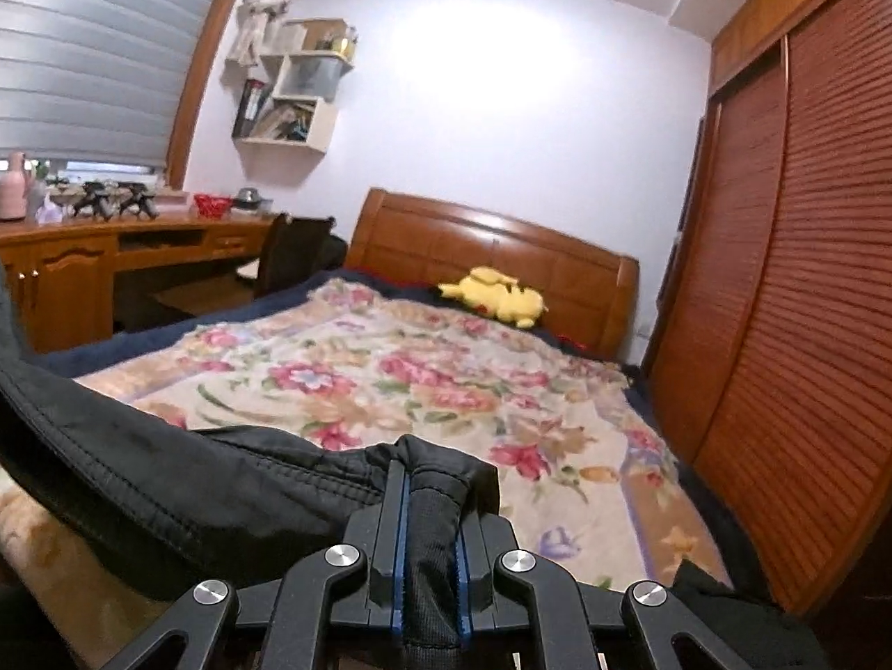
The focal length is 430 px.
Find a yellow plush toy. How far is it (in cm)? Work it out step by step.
Pixel: (493, 294)
Edge pixels: (460, 280), (540, 314)
Span in the image = √((540 − 460)² + (314 − 280)²) = 87 px
Real span ≈ 38.8 cm
Depth = focal length × real span ÷ span in the image = 430 × 38.8 ÷ 87 = 191.8 cm
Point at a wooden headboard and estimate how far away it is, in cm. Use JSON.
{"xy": [408, 237], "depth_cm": 213.0}
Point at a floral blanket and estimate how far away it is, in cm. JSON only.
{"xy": [354, 366], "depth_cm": 115.0}
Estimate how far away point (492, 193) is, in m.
2.066
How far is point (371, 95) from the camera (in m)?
2.070
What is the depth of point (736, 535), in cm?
60.1
